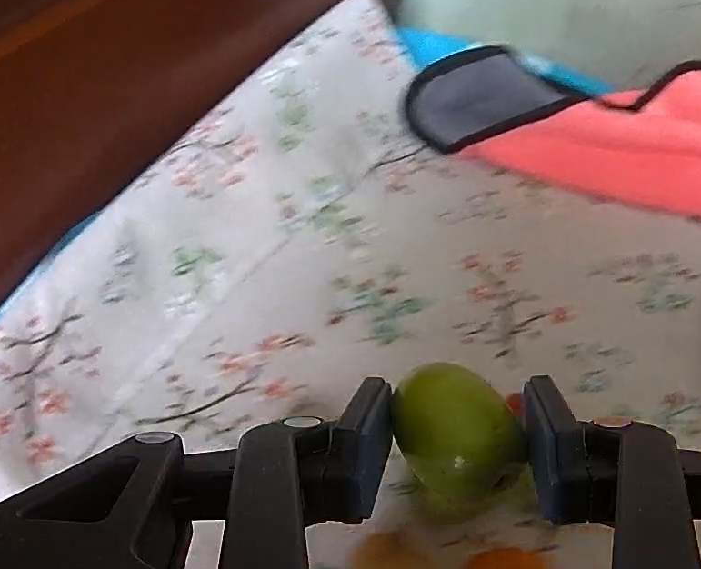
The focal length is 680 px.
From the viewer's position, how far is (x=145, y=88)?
0.872ft

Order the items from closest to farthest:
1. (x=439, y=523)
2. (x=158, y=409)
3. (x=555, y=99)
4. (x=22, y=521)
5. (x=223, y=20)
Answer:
(x=22, y=521) < (x=439, y=523) < (x=158, y=409) < (x=223, y=20) < (x=555, y=99)

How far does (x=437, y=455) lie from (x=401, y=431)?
0.43 inches

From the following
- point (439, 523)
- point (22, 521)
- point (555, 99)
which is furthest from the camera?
point (555, 99)

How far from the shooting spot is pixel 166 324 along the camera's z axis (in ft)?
0.875

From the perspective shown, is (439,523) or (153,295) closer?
(439,523)

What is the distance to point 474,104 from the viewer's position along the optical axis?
14.14 inches

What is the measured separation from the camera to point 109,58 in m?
0.239

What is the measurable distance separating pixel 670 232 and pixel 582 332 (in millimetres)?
96

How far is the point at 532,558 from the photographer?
18.5 cm

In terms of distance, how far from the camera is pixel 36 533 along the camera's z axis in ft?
0.244

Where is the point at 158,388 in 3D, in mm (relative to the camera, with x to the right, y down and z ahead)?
(-74, 40, 251)

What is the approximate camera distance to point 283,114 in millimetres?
316

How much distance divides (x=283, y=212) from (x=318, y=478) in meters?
0.217

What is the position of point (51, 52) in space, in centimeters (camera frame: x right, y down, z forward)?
(-10.7, -7.7, 21.1)

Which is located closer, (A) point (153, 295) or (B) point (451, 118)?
(A) point (153, 295)

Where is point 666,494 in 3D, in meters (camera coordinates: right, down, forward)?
(0.039, 0.027, 0.076)

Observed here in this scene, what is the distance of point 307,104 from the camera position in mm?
329

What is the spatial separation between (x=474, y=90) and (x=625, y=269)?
131 millimetres

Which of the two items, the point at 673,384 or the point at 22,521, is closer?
the point at 22,521

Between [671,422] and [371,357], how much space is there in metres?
0.121

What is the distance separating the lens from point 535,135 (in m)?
0.325

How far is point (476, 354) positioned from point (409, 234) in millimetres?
73
